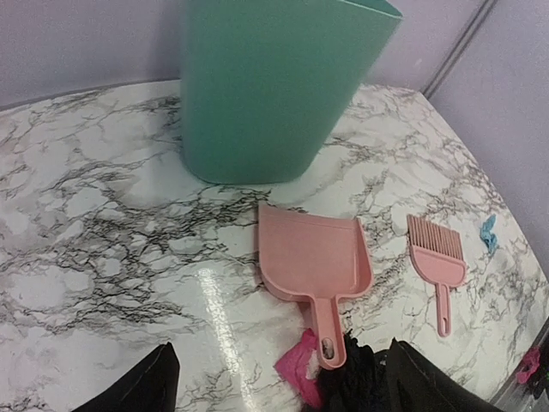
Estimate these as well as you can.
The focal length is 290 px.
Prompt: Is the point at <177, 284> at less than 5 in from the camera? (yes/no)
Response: no

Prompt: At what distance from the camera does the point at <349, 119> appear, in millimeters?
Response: 541 mm

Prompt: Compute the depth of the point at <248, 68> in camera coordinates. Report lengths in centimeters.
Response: 22.3 cm

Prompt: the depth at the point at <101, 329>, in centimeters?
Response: 24.1 cm

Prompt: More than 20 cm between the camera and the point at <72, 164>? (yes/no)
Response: yes

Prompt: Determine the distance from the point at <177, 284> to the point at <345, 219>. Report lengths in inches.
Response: 9.3 in

